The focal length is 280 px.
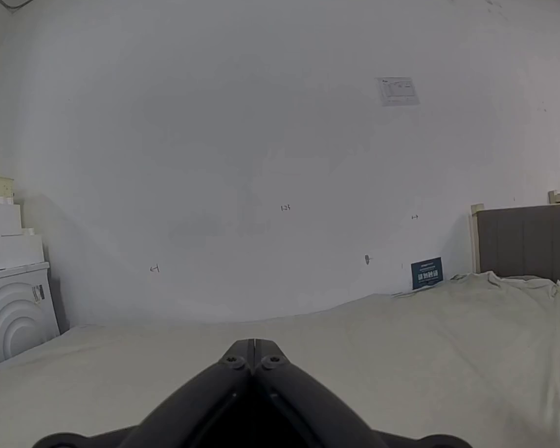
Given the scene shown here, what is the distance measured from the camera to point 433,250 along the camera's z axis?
48.49 inches

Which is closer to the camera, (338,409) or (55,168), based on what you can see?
(338,409)

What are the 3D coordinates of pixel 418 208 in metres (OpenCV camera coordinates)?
(0.669, -0.074, 1.233)

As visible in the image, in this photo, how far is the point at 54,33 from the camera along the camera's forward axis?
118.7cm

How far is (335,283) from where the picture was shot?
1.22 meters

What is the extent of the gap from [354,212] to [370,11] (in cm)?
116.4

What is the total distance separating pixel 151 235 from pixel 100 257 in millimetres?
319

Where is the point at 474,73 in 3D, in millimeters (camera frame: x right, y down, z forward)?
(1186, -881, 1240)

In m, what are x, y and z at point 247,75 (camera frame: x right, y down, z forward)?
(-0.145, -0.723, 1.214)

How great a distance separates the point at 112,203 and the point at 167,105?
1.823ft

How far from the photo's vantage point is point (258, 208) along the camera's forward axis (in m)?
1.21

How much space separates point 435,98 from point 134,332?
1.85 meters

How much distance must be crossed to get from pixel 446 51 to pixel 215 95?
1355mm

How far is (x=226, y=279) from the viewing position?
3.947 ft

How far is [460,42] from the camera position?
1238mm

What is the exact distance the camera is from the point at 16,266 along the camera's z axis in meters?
0.88

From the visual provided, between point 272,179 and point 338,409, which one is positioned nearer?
point 338,409

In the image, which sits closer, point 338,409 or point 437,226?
point 338,409

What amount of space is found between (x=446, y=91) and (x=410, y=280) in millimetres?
1022

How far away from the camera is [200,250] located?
1.20 m

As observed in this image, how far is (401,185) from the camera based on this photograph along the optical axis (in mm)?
1232
